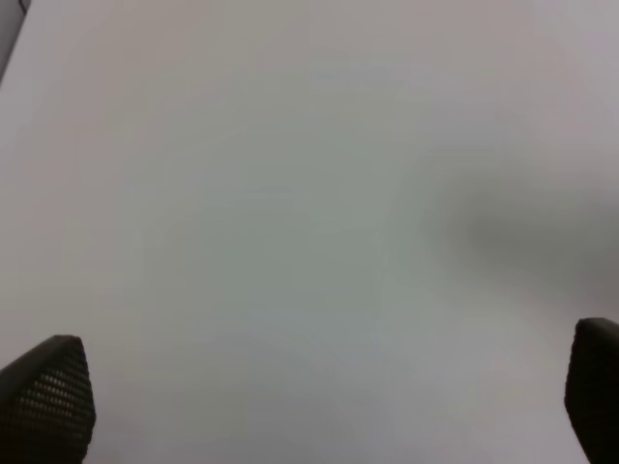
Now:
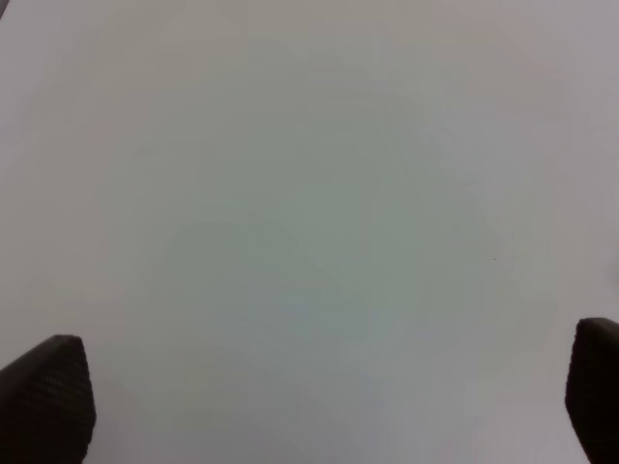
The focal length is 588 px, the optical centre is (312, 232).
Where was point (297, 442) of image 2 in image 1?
[317, 426]
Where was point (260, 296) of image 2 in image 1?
[273, 294]
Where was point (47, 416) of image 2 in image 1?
on the gripper
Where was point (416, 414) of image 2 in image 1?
[426, 392]
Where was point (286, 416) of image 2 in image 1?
[305, 403]
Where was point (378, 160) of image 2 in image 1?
[375, 158]
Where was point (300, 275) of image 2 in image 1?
[308, 272]
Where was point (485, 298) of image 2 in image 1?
[484, 279]
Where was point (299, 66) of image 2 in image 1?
[293, 74]
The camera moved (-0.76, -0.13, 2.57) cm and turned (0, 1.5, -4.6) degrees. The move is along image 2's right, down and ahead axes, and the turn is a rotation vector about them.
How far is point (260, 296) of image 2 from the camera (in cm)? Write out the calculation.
Match in image 1: (273, 294)
Lens distortion: small
Without the rotation = (273, 294) rotated by (0, -1.5, 4.6) degrees = (253, 290)
Parallax in x = 253 - 260 = -7 px, too small to triangulate
Estimated depth ≈ 39.3 cm
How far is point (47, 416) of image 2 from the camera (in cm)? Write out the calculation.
Match in image 1: it moves with the camera, so can't triangulate
Estimated depth ≈ 10.2 cm
